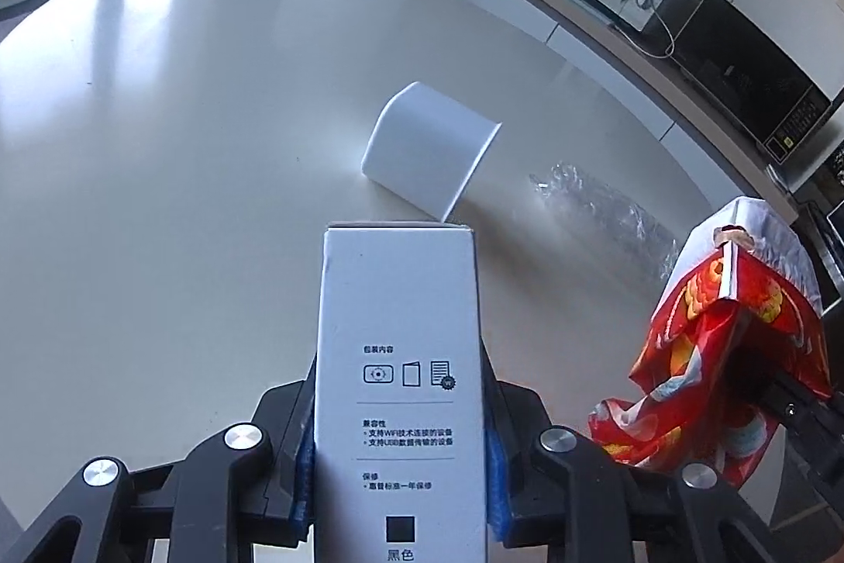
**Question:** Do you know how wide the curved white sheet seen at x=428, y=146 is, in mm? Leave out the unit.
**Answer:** 58

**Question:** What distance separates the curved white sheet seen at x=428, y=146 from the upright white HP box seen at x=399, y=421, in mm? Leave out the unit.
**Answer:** 184

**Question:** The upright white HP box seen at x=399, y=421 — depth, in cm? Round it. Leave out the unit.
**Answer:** 8

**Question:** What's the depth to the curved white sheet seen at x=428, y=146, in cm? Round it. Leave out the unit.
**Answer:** 25

